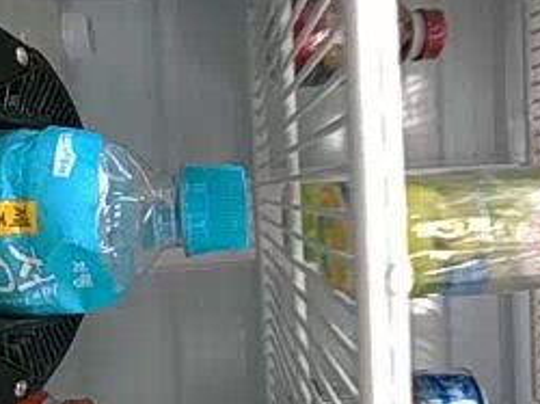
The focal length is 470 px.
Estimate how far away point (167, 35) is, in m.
0.47
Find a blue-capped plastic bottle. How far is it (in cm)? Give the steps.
Pixel: (18, 221)
Edges: (44, 130), (47, 314)
Size in the image = sqrt((47 - 44)^2 + (314 - 130)^2) = 184 px
True size ≈ 5.9 cm
Depth = focal length * true size / size in the image = 470 * 5.9 / 184 = 15.1 cm
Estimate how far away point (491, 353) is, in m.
0.51
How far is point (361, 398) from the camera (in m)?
0.14
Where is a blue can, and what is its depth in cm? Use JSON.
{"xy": [450, 398], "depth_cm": 33.1}
